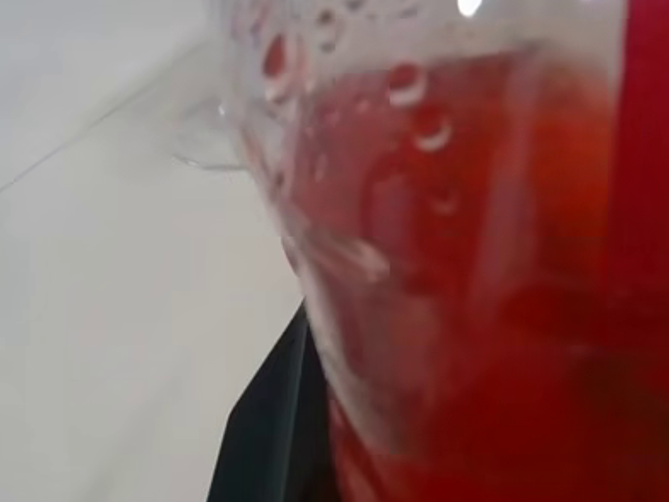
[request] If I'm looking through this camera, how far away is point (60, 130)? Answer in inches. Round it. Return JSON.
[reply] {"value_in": 13}
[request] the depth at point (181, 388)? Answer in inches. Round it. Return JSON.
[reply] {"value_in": 8}
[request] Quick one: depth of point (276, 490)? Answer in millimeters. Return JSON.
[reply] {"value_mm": 63}
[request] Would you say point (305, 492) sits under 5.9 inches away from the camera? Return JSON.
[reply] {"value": true}
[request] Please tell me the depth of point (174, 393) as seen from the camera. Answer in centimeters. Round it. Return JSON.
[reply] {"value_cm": 20}
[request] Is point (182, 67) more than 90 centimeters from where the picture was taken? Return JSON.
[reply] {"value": false}
